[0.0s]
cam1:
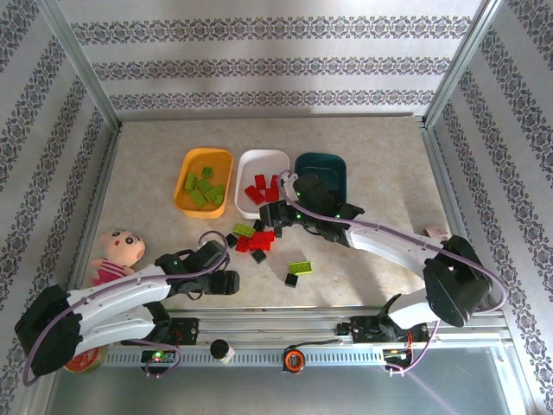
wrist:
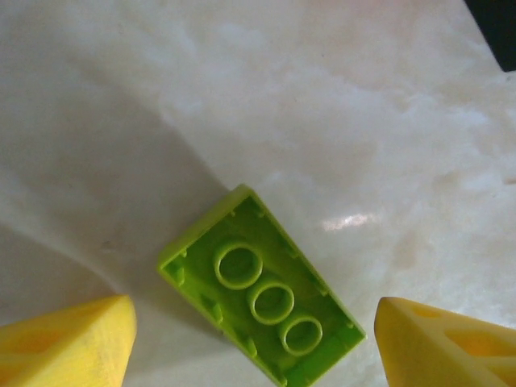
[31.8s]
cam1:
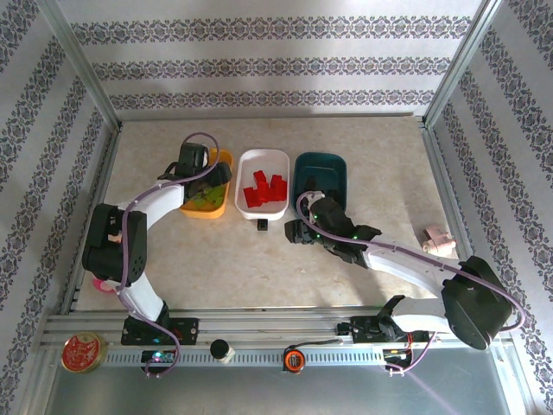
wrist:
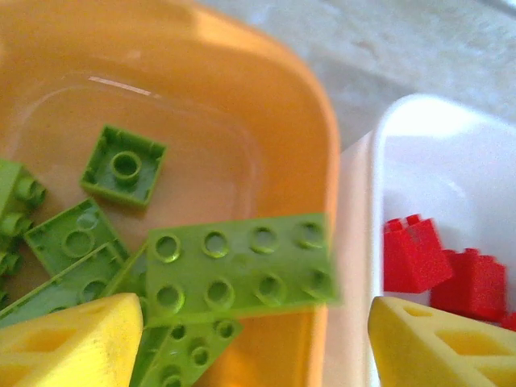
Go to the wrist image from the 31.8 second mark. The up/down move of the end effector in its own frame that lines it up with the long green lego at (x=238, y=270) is 5 millimeters up.
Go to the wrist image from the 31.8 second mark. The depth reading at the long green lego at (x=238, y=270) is 102 millimeters.
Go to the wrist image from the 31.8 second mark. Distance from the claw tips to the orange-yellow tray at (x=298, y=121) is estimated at 102 millimeters.
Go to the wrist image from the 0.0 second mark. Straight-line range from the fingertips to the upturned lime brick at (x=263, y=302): 4 millimeters.
